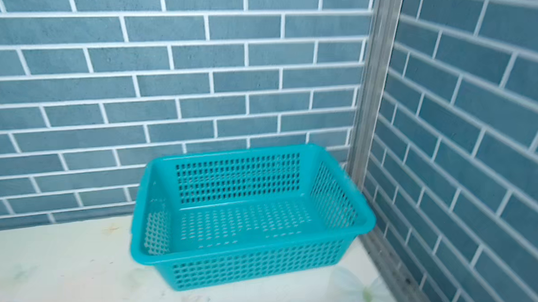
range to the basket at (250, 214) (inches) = 24.7
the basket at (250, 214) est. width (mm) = 237
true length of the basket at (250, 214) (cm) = 35.1
